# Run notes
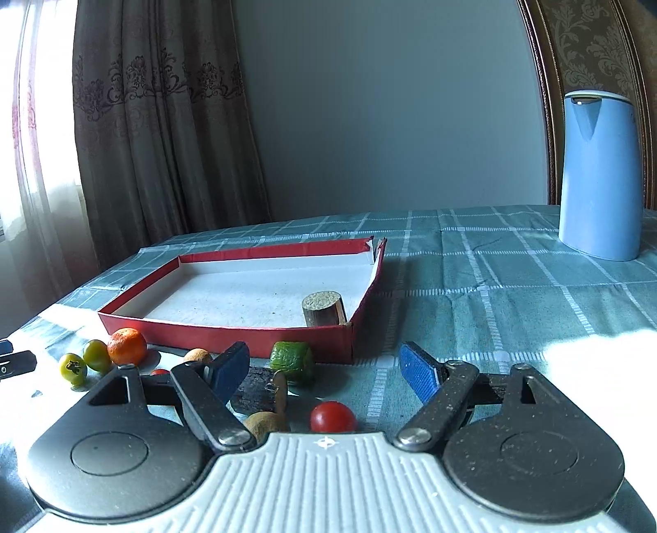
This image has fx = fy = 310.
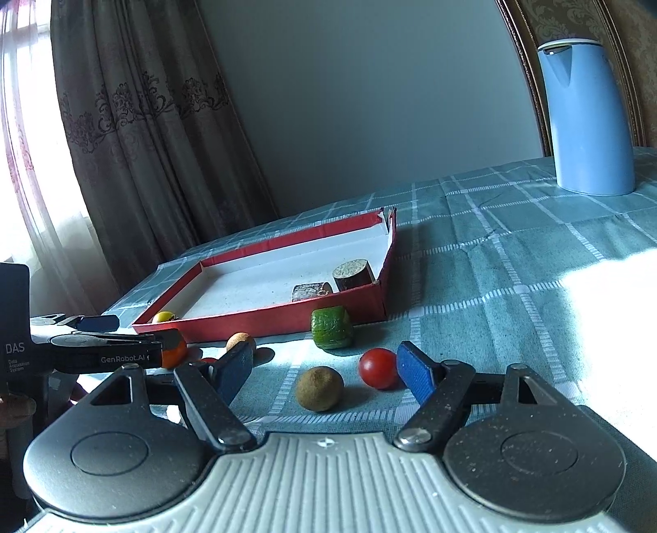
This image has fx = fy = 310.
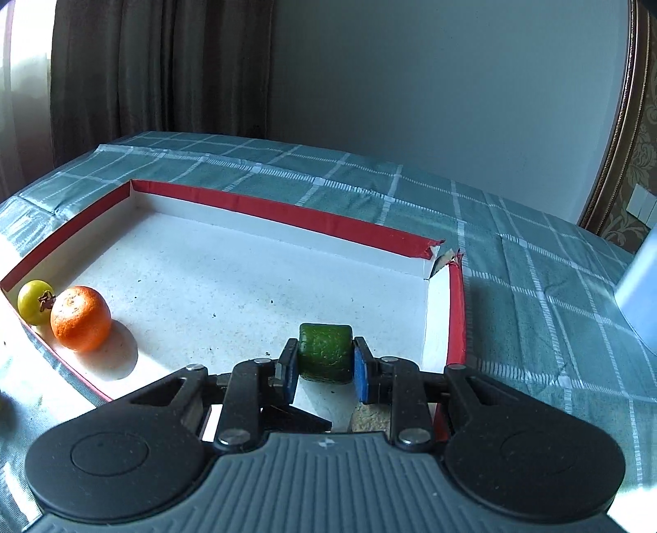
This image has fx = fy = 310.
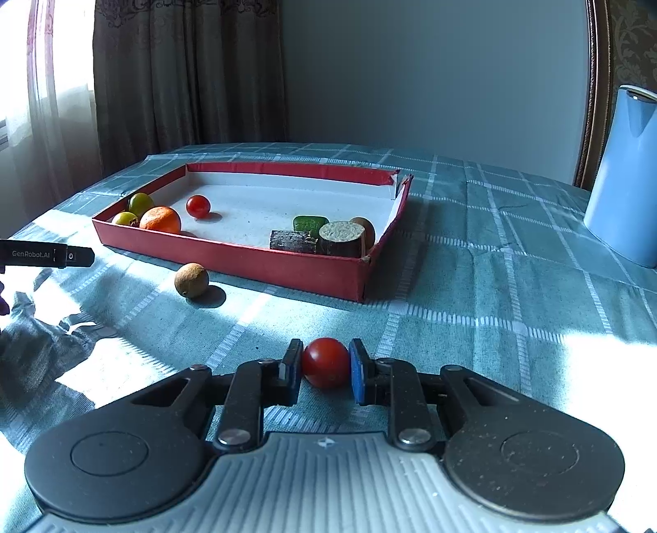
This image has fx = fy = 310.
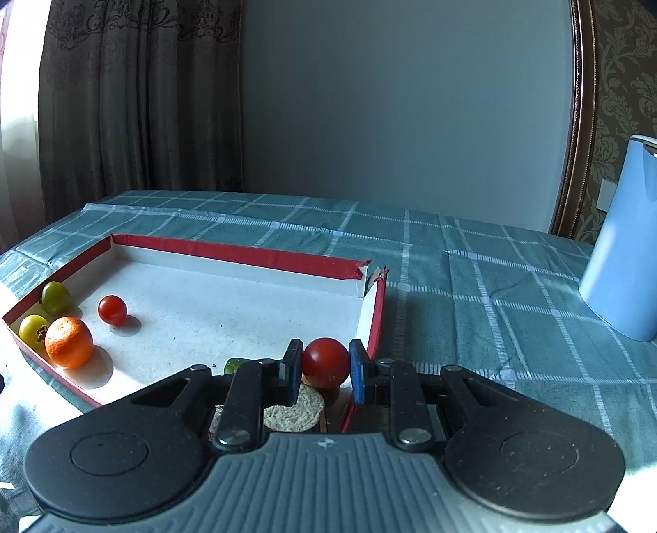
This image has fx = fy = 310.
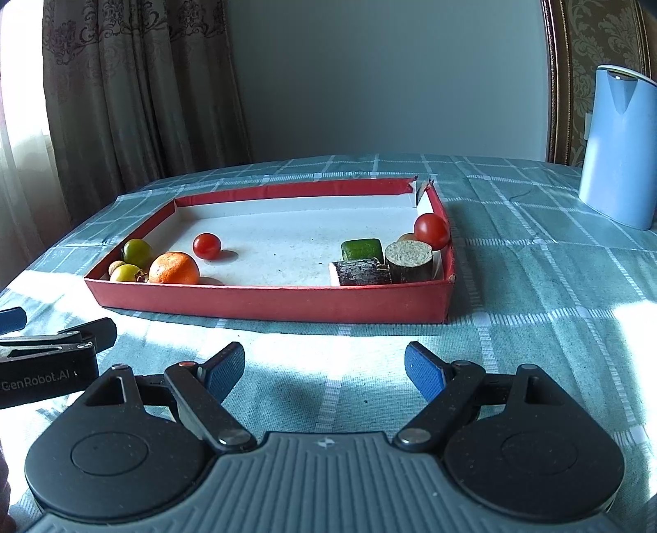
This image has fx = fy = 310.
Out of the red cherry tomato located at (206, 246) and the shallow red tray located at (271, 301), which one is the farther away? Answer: The red cherry tomato.
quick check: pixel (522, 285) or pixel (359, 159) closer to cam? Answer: Pixel (522, 285).
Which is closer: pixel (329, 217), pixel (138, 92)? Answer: Pixel (329, 217).
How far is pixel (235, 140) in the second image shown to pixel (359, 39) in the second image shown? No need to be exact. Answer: 74 centimetres.
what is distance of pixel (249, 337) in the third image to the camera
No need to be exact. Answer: 18 centimetres.
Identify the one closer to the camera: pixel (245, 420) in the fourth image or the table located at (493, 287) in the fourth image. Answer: Pixel (245, 420) in the fourth image.
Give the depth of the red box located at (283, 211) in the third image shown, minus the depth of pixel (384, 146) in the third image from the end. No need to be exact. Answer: -87 centimetres.
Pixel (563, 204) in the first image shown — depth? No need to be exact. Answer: 34 centimetres.
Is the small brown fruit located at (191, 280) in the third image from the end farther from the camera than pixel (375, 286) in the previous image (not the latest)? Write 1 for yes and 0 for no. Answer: 0
